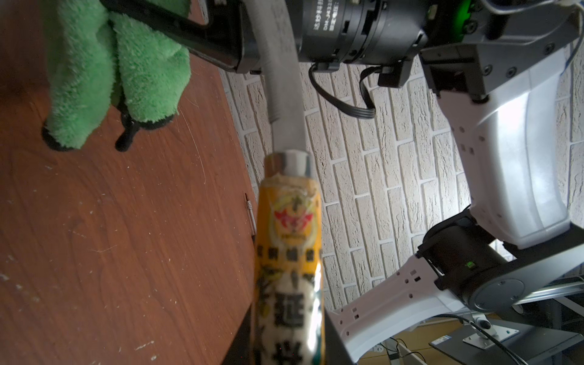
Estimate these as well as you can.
What depth does the camera see the black motor housing @ (347,31) at in cm? Round it. Format: JSON
=> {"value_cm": 13}
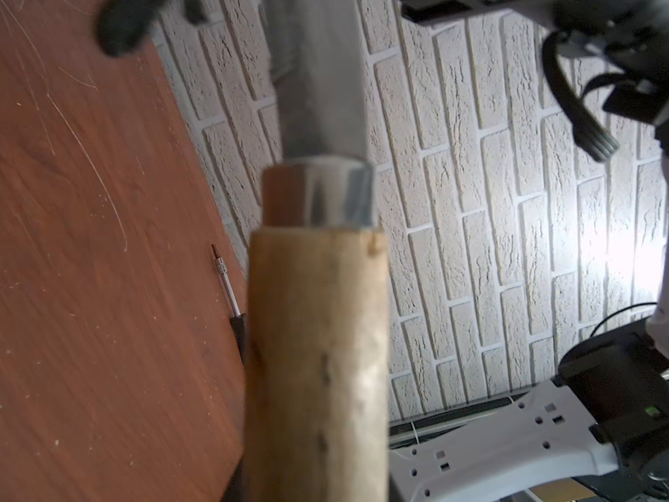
What depth does the camera see the point at (139,89) at in cm? Round it. Format: JSON
=> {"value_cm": 35}
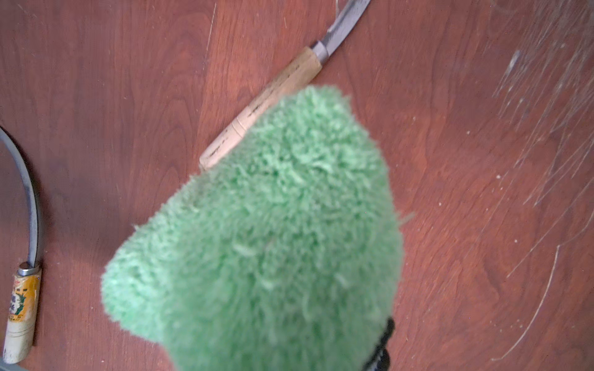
What depth does the camera see the point at (407,199) at in cm? Round it. Format: JSON
=> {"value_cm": 19}
